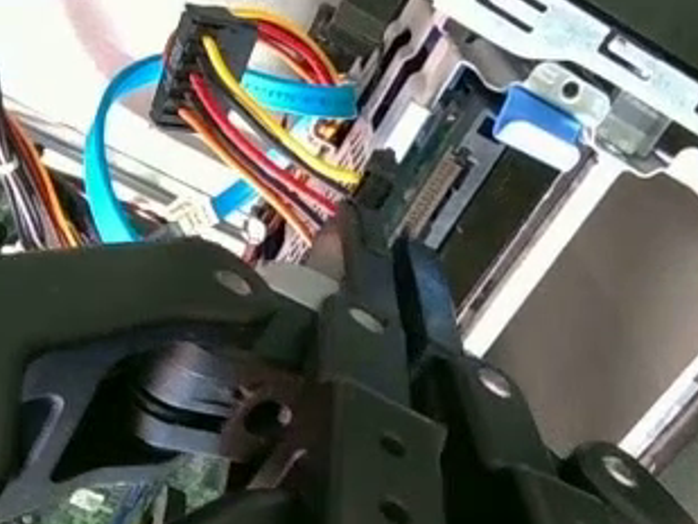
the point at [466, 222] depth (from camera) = 7.6 in
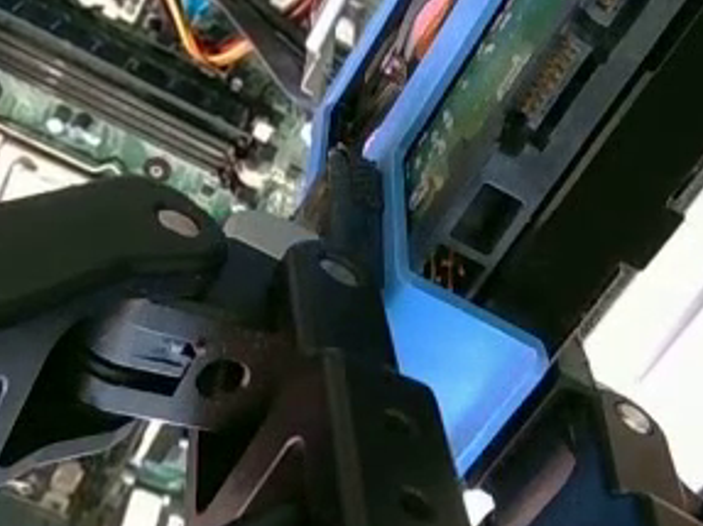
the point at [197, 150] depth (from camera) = 15.9 in
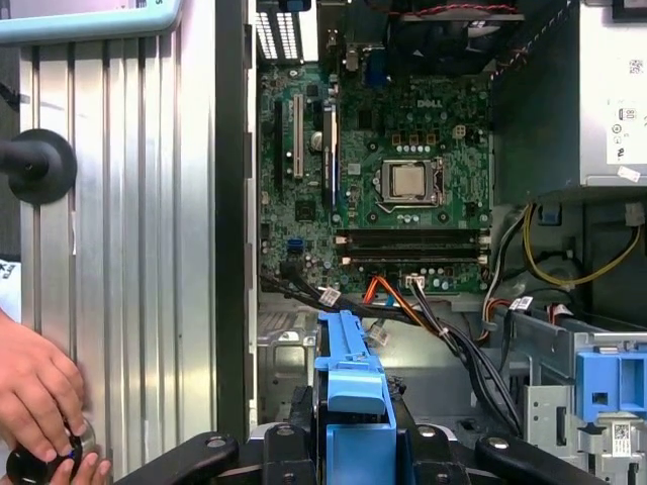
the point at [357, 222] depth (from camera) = 16.7 in
